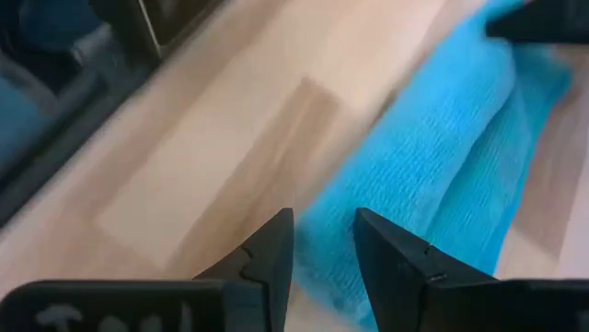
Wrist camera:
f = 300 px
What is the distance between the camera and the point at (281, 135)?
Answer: I'd estimate 6.2 inches.
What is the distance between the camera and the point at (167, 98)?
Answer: I'd estimate 5.8 inches.
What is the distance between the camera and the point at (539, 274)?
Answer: I'd estimate 7.1 inches.
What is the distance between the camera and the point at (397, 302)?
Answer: I'd estimate 2.9 inches.
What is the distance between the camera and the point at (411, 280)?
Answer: I'd estimate 2.6 inches.
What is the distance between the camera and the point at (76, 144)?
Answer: I'd estimate 5.1 inches.
